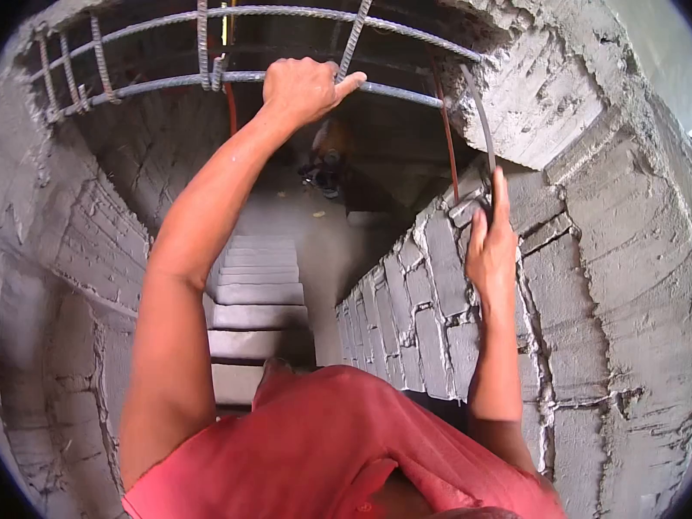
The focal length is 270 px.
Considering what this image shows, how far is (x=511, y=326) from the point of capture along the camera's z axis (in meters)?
0.314

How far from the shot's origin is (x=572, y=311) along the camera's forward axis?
417 mm

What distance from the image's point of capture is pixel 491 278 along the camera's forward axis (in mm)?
306

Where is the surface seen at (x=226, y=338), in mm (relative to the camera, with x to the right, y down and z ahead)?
(-678, 448, 1347)

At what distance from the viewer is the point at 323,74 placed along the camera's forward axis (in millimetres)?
278

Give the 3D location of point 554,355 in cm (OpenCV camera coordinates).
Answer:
(49.9, 23.6, 45.8)

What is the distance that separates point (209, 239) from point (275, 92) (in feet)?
0.651

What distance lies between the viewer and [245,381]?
3.911 ft

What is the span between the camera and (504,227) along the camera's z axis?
29.7cm

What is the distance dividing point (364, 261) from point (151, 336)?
3135 mm

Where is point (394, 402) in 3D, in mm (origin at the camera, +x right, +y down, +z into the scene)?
(67, 202, 331)

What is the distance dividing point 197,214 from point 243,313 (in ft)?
5.281

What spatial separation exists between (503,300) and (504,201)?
0.132 meters

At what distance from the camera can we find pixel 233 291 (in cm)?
190.9

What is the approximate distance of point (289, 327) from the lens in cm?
162.7

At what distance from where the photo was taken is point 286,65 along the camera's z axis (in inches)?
10.56

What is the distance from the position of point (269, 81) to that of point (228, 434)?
389mm
